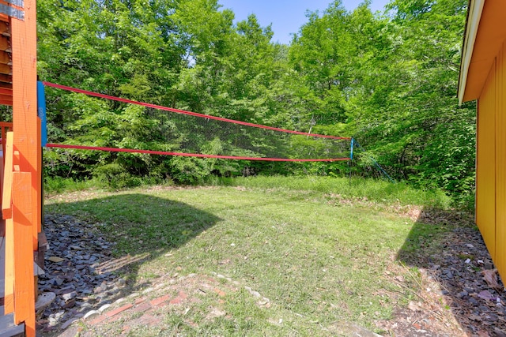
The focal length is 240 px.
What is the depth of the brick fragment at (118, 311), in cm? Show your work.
Edges: (107, 315), (132, 304)
True size ≈ 22.5 cm
Apparent size = √((132 - 107)² + (315 - 304)²) = 27 px
Depth = focal length × true size / apparent size = 240 × 22.5 / 27 = 200.0 cm
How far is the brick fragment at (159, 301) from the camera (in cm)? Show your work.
Edges: (150, 304), (169, 296)
True size ≈ 17.4 cm
Apparent size = √((169 - 150)² + (304 - 296)²) = 21 px
Depth = focal length × true size / apparent size = 240 × 17.4 / 21 = 198.9 cm
